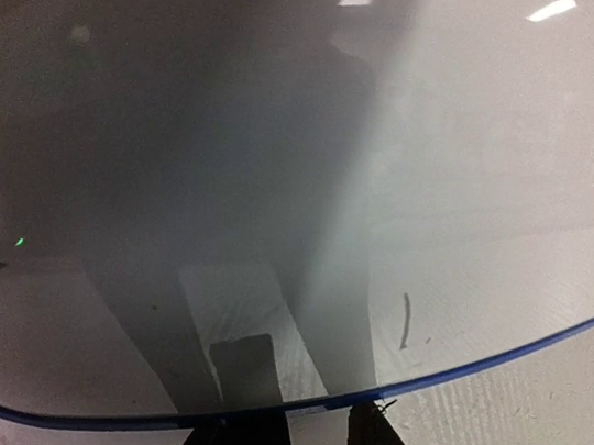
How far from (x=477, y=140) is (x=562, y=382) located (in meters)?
0.101

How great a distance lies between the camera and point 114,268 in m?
0.099

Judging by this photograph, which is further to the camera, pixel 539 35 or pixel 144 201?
pixel 539 35

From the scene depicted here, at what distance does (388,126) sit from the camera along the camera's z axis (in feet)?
0.395

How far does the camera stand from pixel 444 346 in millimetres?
108

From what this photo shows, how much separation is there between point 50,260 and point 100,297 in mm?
20

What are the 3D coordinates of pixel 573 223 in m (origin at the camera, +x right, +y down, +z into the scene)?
(0.115, 0.000, 0.126)

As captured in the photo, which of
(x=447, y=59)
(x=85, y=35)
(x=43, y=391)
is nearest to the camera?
(x=43, y=391)

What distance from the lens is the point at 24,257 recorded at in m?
0.095

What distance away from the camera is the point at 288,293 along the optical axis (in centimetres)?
10.5

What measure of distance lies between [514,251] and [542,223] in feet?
0.065

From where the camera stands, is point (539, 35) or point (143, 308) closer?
point (143, 308)

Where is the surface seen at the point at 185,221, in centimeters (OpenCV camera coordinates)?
(-3.2, 0.0, 10.5)

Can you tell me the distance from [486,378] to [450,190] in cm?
6.6

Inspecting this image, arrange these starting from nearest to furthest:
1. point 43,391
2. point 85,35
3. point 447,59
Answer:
point 43,391 → point 85,35 → point 447,59

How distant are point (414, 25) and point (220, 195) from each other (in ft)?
0.338

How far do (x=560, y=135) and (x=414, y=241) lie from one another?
0.305 ft

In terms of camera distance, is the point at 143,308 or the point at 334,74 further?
the point at 334,74

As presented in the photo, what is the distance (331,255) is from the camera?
0.109m

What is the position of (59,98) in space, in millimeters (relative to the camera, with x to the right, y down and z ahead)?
(-80, -42, 105)

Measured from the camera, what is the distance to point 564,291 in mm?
119

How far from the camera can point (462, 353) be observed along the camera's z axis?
0.109 meters

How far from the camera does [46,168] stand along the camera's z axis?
100mm
